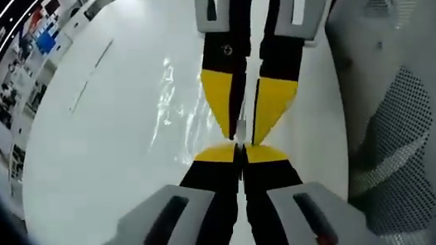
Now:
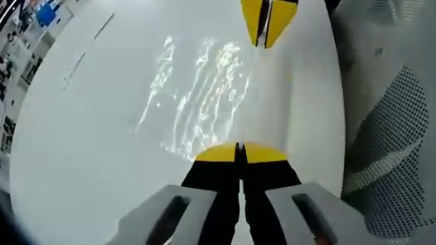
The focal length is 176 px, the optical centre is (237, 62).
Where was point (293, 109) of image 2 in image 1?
[295, 116]
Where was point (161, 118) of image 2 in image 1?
[169, 137]
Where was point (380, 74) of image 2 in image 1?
[379, 70]
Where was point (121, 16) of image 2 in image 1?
[120, 40]
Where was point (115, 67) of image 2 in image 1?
[120, 91]
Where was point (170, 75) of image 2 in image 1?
[173, 94]
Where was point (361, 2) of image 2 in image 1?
[353, 0]
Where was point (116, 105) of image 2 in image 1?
[124, 128]
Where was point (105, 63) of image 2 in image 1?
[110, 87]
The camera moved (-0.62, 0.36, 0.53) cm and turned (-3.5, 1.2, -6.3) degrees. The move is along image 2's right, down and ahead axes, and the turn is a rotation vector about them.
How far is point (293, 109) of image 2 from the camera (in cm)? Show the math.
In image 1: (295, 116)
Lens distortion: small
Corrected for the turn = (295, 116) rotated by (3.5, -1.2, 6.3) degrees = (284, 110)
Disparity in x = 284 - 293 = -9 px, too small to triangulate
Depth ≈ 17.9 cm
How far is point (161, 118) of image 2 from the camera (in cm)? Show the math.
In image 1: (169, 137)
Lens distortion: too large to triangulate
Depth ≈ 20.1 cm
